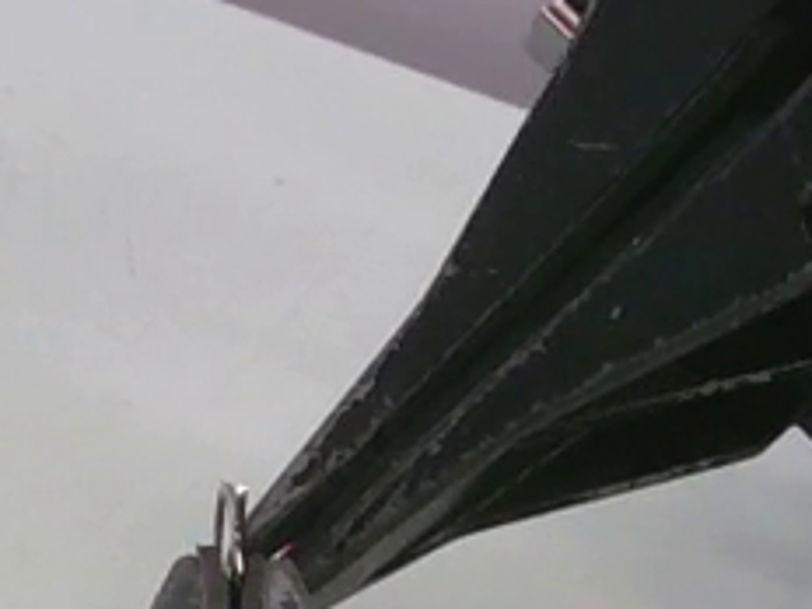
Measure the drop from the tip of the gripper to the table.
The tool tip's height over the table is 22.9 centimeters.
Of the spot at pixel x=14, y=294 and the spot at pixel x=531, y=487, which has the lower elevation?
Of the spot at pixel x=14, y=294 and the spot at pixel x=531, y=487, the spot at pixel x=14, y=294 is lower.
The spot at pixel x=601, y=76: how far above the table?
Measured up from the table, the spot at pixel x=601, y=76 is at 27.8 centimeters.
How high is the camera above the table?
The camera is 34.2 centimeters above the table.
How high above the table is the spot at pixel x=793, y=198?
The spot at pixel x=793, y=198 is 27.6 centimeters above the table.
